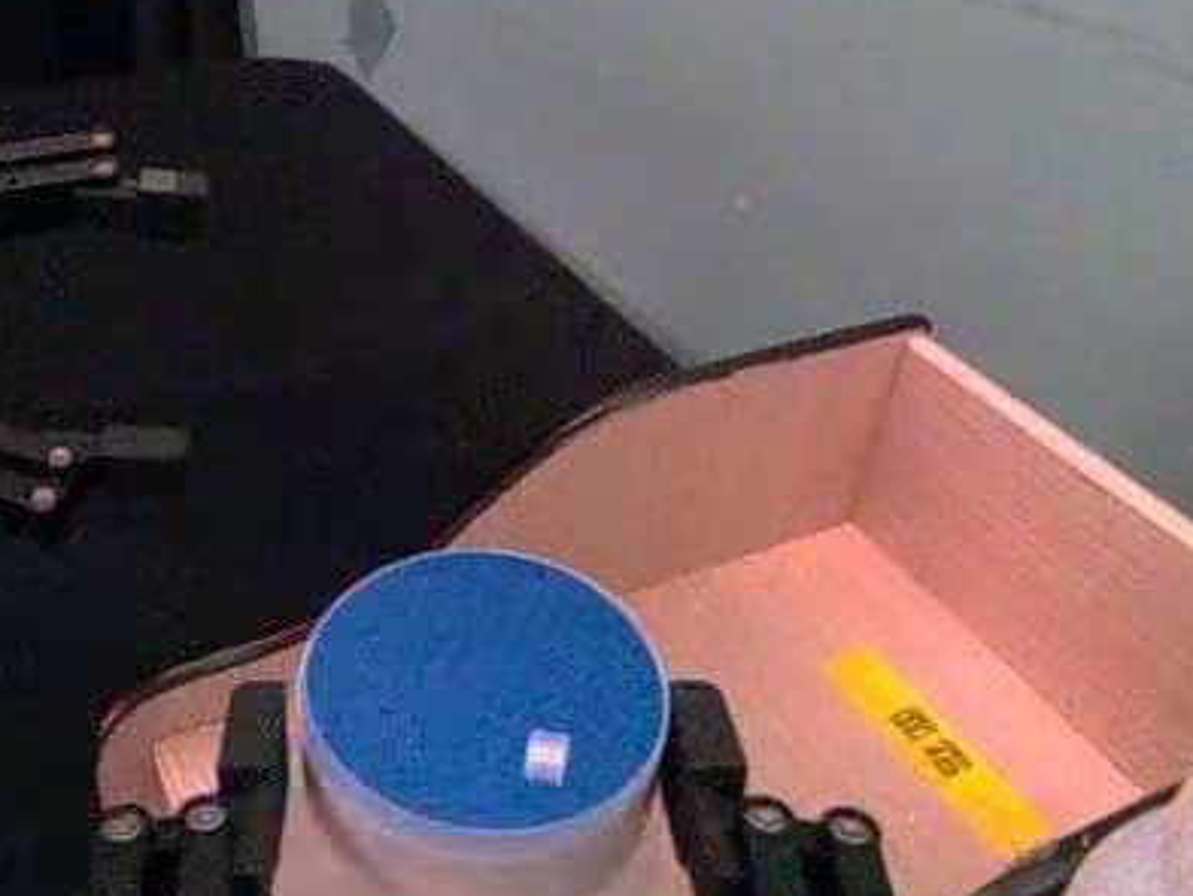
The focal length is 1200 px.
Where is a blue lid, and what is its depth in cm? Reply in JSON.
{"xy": [478, 684], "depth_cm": 15.0}
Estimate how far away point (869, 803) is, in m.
0.224
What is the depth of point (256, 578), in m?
0.387
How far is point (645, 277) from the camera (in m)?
0.520
